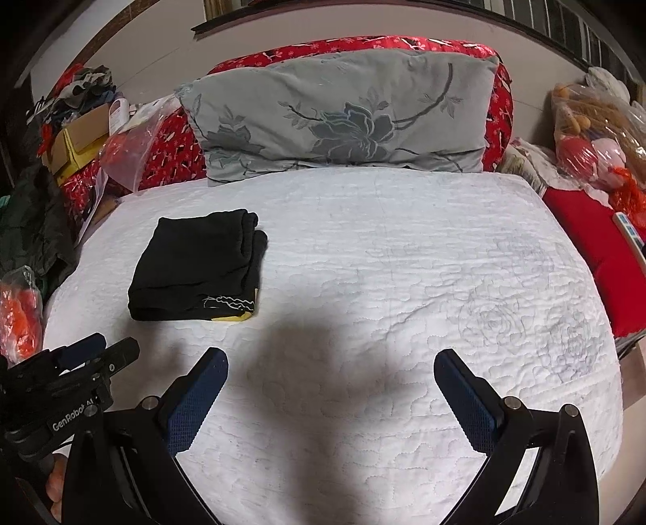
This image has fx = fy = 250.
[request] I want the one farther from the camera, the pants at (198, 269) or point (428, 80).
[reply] point (428, 80)
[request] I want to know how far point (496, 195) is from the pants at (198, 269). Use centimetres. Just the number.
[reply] 49.0
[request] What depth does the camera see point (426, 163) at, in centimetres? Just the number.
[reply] 44.9
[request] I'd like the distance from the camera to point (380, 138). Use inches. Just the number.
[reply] 16.4
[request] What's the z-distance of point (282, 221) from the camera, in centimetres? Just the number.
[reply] 35.7
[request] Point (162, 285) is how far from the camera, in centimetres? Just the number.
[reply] 23.5
